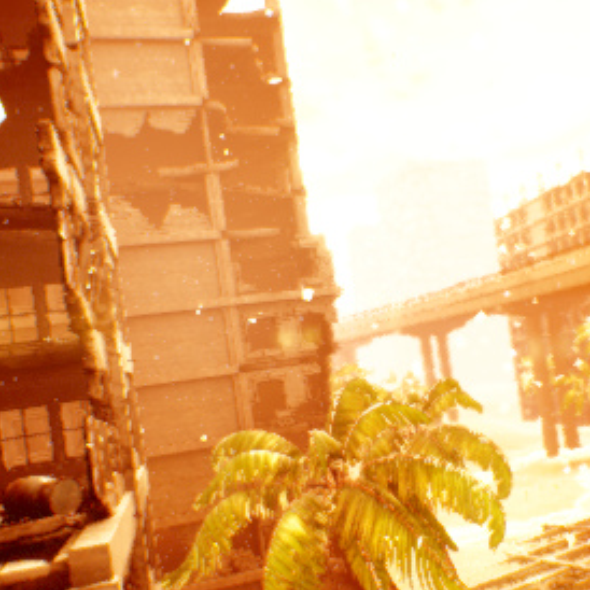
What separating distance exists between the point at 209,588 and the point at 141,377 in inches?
384

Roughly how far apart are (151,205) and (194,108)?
21.1ft

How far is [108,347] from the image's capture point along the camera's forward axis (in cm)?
1376

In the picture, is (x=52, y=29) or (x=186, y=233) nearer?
(x=52, y=29)

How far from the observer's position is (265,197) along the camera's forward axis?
126ft

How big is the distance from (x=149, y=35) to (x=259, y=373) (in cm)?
1607

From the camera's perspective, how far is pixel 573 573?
29.5 m

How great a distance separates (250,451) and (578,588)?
18.2 meters

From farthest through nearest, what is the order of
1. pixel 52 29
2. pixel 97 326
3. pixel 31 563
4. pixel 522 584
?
pixel 522 584 > pixel 97 326 > pixel 52 29 > pixel 31 563

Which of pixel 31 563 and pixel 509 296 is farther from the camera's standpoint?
pixel 509 296

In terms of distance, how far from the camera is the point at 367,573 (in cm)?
1638

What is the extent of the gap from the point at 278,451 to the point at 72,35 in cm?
1074

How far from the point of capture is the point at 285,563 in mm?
15544

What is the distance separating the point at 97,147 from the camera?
19.0m

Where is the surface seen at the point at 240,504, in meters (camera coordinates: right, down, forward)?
(-1.33, 5.49, 18.02)

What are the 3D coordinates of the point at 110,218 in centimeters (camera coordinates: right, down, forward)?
(-459, -190, 1905)

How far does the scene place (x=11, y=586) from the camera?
852 centimetres

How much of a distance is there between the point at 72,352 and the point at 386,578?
905 cm

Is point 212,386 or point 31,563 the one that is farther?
point 212,386

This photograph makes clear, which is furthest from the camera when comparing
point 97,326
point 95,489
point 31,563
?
point 97,326

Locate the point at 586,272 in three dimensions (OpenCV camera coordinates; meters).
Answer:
(25.64, -1.97, 57.36)

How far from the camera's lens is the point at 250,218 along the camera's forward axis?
4294 cm

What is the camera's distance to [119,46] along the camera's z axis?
33658 mm
